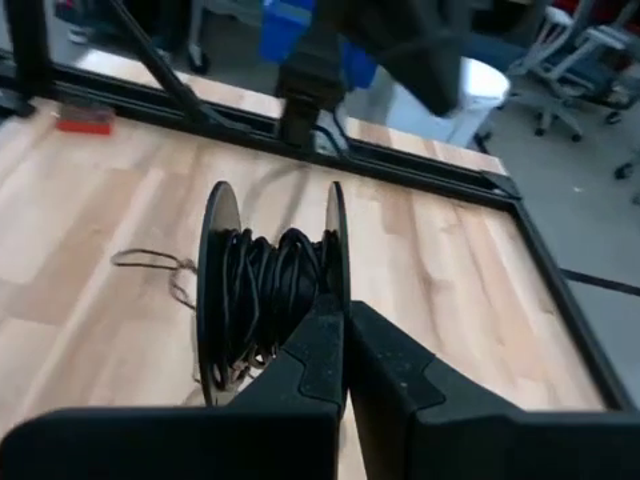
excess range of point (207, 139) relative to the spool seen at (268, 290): 19 in
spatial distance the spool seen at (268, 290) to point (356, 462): 11 in
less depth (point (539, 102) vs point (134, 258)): Point (134, 258)
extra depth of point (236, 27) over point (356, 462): 101 in
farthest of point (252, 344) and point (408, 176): Point (408, 176)
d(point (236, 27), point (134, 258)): 115 in
